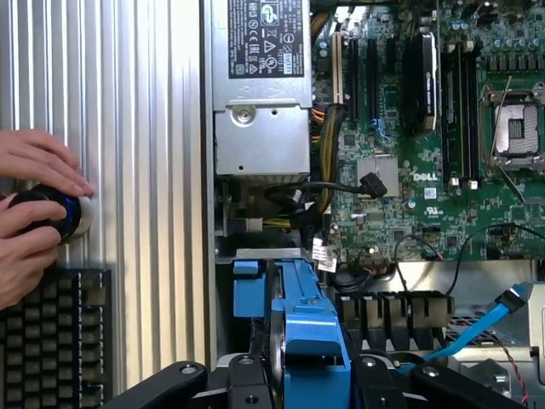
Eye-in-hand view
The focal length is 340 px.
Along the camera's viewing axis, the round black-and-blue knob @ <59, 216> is 34.1 cm out.
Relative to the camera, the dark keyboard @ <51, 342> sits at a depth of 35.9 cm.
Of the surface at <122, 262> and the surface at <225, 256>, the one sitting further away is the surface at <122, 262>.
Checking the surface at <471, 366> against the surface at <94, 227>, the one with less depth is the surface at <471, 366>.
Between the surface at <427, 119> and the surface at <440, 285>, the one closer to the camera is the surface at <427, 119>.
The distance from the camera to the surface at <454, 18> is 36.8 cm.
